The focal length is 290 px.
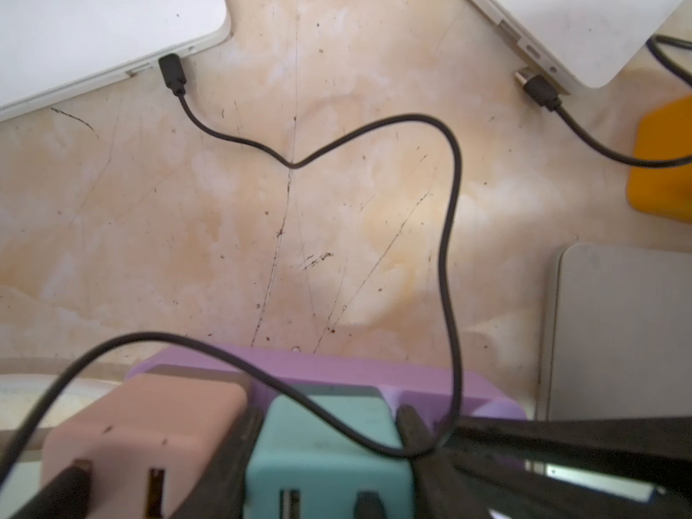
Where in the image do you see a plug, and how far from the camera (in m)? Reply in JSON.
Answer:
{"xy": [173, 74], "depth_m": 0.129}

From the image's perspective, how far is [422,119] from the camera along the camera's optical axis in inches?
5.82

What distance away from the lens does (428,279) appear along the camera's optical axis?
148 millimetres

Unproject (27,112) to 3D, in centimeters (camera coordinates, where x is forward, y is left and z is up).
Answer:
(13.3, 15.8, 6.8)

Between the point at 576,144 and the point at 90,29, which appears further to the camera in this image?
the point at 576,144

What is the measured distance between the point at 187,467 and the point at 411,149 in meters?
0.14

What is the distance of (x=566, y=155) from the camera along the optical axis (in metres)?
0.15

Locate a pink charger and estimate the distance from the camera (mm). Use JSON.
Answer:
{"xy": [140, 432], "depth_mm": 67}

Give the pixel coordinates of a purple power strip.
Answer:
(311, 368)

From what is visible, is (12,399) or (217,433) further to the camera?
(12,399)

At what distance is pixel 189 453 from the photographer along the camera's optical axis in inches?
2.61

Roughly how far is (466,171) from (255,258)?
11.2 cm

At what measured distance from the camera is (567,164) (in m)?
0.15

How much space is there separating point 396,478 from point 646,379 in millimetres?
144

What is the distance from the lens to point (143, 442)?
0.07 meters

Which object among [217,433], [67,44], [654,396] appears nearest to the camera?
[217,433]

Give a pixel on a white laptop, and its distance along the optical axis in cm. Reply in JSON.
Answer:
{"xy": [41, 53], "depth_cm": 12.1}

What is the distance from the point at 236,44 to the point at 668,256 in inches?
8.82

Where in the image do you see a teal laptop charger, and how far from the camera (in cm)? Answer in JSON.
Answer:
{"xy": [325, 454], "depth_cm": 6.9}

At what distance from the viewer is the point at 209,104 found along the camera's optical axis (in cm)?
14.0

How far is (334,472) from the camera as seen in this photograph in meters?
0.07

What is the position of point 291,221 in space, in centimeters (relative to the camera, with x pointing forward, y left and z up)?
(14.3, 2.7, 1.8)
